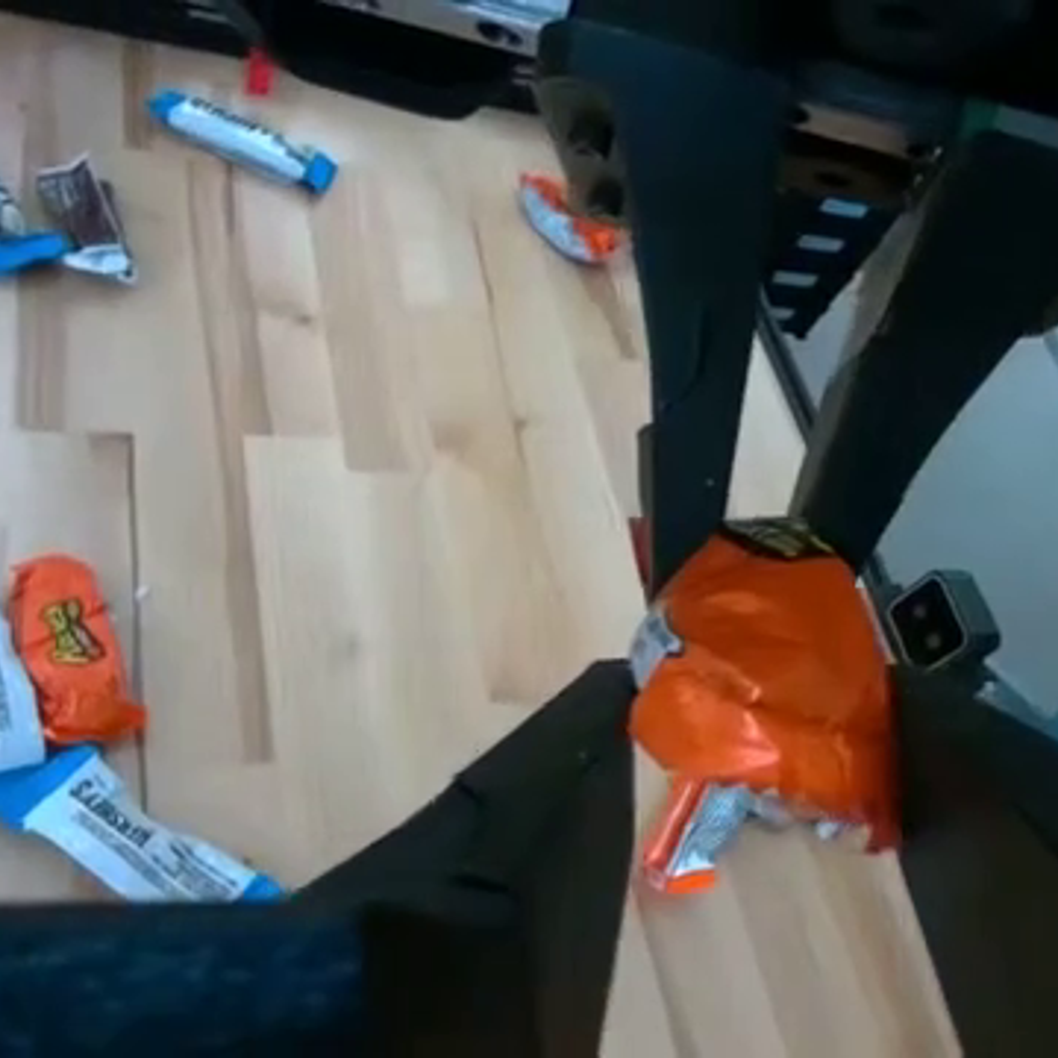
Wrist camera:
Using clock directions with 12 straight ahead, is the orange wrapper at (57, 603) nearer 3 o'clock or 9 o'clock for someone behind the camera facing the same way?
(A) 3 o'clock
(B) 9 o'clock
(B) 9 o'clock
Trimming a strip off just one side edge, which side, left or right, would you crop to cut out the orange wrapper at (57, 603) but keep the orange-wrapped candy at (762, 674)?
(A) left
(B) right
(A) left
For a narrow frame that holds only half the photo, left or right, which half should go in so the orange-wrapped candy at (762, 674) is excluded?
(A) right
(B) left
(B) left
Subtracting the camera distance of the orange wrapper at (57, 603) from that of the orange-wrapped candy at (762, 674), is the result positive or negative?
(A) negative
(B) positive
(A) negative
